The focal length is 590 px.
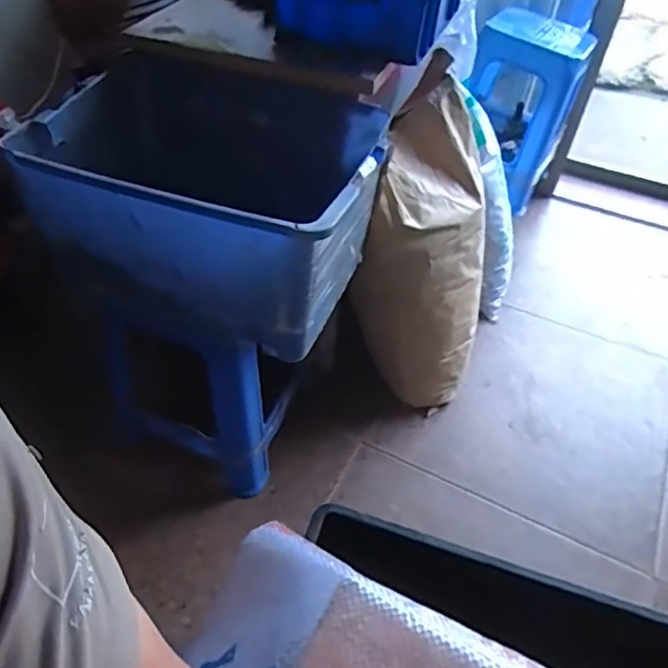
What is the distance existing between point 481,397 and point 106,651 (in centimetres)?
130.8

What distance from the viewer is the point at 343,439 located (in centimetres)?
134.0

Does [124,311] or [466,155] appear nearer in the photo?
[124,311]

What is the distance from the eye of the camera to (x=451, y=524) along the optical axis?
4.094 ft

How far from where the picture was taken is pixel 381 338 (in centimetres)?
128.1

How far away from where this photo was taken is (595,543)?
1.228m

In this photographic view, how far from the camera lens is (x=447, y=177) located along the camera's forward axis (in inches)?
48.16

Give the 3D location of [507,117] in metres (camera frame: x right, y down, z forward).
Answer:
(0.563, -0.708, 1.963)

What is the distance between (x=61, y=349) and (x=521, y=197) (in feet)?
4.407

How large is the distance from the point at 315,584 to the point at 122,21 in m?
1.066

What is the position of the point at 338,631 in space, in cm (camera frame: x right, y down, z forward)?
(0.2, 18.2, 36.9)

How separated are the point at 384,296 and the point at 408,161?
0.270 meters

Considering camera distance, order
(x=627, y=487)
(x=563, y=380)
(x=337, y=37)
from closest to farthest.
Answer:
(x=337, y=37)
(x=627, y=487)
(x=563, y=380)

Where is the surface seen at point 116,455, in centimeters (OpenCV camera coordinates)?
(-44.2, 24.5, 118.1)

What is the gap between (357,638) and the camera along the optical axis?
36.8cm

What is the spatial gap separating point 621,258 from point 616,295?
18.6cm

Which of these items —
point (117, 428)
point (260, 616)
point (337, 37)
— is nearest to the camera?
point (260, 616)

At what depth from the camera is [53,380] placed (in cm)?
112.2

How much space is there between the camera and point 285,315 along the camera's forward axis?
0.840 meters

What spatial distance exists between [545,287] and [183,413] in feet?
3.762

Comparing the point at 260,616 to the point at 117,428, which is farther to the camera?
the point at 117,428

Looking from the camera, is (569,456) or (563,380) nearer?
(569,456)

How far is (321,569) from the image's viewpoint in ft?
1.346
